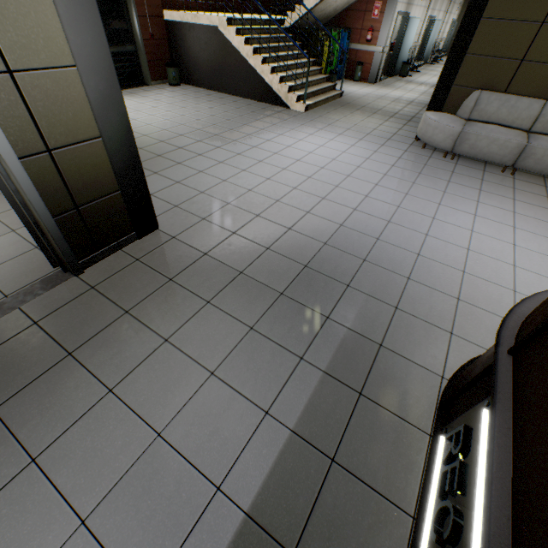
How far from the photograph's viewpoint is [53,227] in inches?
91.7

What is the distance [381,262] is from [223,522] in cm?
268

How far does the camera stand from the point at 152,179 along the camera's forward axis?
4230mm

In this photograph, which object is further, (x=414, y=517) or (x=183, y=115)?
(x=183, y=115)

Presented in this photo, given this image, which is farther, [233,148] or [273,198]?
[233,148]

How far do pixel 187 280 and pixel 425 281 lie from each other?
2512 mm

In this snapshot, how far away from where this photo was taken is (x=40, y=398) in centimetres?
188

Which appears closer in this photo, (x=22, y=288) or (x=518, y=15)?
(x=22, y=288)

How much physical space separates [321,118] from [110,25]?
6.23 meters

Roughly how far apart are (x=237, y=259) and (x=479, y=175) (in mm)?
4986

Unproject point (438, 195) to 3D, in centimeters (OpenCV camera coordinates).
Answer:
(266, -127, 443)

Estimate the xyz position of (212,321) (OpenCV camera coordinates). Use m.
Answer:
(-0.54, 0.42, 2.42)

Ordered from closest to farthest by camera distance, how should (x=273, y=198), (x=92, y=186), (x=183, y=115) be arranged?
(x=92, y=186)
(x=273, y=198)
(x=183, y=115)

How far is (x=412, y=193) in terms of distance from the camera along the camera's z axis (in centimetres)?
441

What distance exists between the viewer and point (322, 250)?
10.6 feet

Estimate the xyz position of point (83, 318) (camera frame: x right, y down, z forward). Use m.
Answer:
(-1.64, 0.38, 2.36)

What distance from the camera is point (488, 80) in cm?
527

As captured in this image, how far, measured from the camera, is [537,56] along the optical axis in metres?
4.79

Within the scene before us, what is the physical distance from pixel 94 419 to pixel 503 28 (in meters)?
8.01

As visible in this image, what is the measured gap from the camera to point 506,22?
477cm

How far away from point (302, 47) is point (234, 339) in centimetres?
1089

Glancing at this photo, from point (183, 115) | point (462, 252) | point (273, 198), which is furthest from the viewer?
point (183, 115)

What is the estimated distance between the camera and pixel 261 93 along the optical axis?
314 inches
